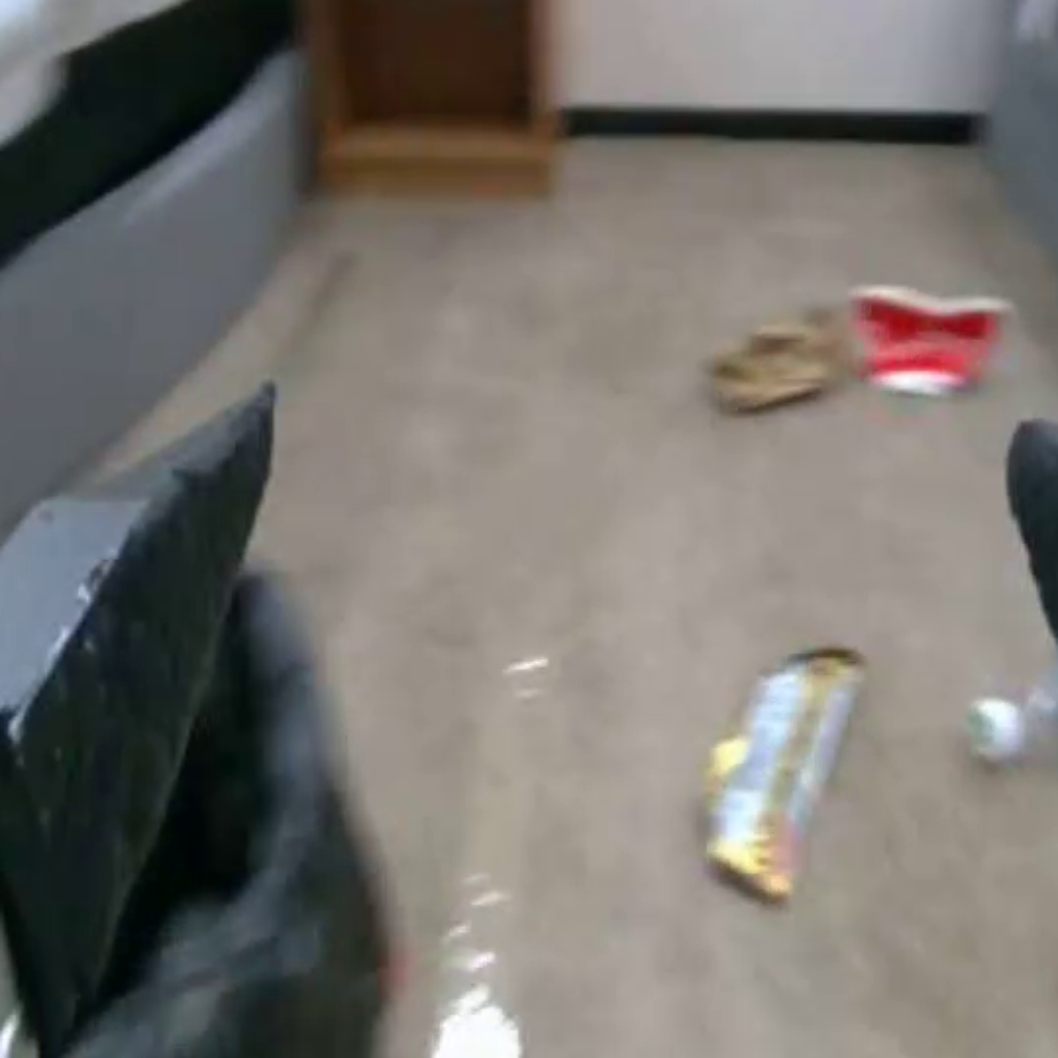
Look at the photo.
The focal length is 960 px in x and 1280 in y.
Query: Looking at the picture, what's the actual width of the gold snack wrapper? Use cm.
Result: 6.8 cm
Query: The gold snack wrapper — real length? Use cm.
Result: 16.3 cm
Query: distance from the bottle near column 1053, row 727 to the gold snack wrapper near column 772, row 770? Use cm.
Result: 19.3 cm
